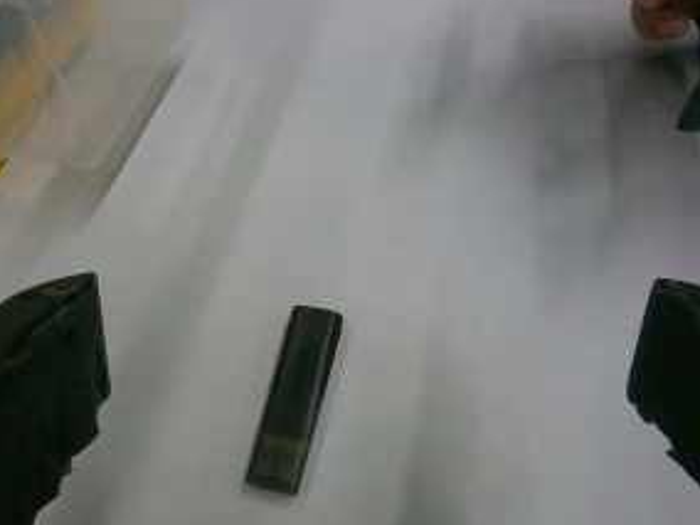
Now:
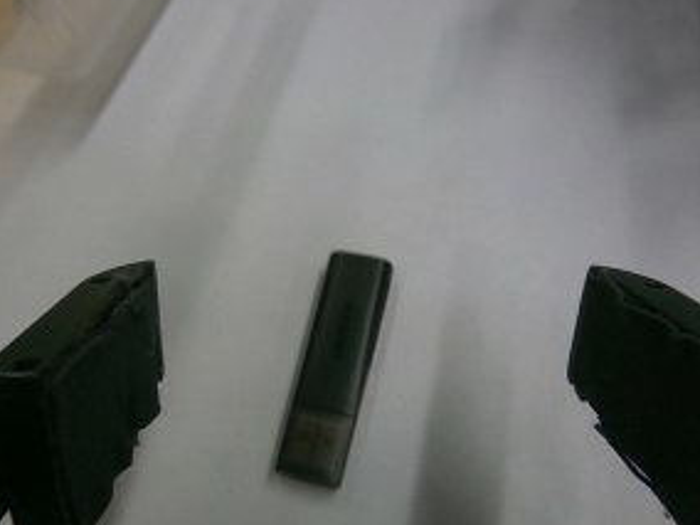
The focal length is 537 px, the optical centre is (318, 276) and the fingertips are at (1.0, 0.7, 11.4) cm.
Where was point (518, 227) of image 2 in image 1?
[450, 283]
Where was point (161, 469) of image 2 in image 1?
[156, 482]
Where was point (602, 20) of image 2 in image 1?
[526, 102]
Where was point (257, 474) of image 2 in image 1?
[233, 485]
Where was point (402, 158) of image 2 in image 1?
[357, 226]
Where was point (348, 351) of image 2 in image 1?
[305, 386]
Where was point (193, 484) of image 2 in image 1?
[182, 494]
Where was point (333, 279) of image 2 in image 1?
[294, 329]
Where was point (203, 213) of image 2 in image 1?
[191, 275]
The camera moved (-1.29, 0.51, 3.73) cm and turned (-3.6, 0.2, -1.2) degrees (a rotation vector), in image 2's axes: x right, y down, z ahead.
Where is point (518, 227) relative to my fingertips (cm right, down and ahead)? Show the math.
In image 1: (450, 283)
Lens distortion: small
Without the rotation = (450, 283) rotated by (3.6, -0.2, 1.2) degrees = (448, 252)
Shift in x = 448 − 518 = -70 px
Pixels from centre = 448 − 318 = 130 px
Depth = (focal length × move right − pixels from centre × move ahead) ÷ shift = (537 × (-1.29) − 130 × 3.73) ÷ (-70) = (-692.73 − 484.9) ÷ (-70) = -1177.63 ÷ (-70) = 16.8 cm
Right of the camera = (x − centre x) × depth ÷ focal length = (518 − 318) × 16.8 ÷ 537 = 6.3 cm
Down from the camera = (y − centre y) × depth ÷ focal length = (227 − 276) × 16.8 ÷ 537 = -1.5 cm
Offset = (right, down, depth) − fingertips = (6.3, -1.5, 16.8) − (1.0, 0.7, 11.4) = (5.3, -2.2, 5.4) cm
Would closing now pinch that exact spot? no
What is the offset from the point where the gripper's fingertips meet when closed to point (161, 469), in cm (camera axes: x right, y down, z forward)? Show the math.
In image 1: (156, 482)
Lens distortion: small
Without the rotation = (156, 482) rotated by (3.6, -0.2, 1.2) degrees = (154, 441)
Shift in y = 441 − 469 = -28 px
Pixels from centre = 441 − 276 = 165 px
Depth = (focal length × move down − pixels from centre × move ahead) ÷ shift = (537 × 0.51 − 165 × 3.73) ÷ (-28) = (273.87 − 615.45) ÷ (-28) = -341.58 ÷ (-28) = 12.2 cm
Right of the camera = (x − centre x) × depth ÷ focal length = (161 − 318) × 12.2 ÷ 537 = -3.6 cm
Down from the camera = (y − centre y) × depth ÷ focal length = (469 − 276) × 12.2 ÷ 537 = 4.4 cm
Offset = (right, down, depth) − fingertips = (-3.6, 4.4, 12.2) − (1.0, 0.7, 11.4) = (-4.6, 3.7, 0.8) cm
Would closing now pinch that exact spot? no
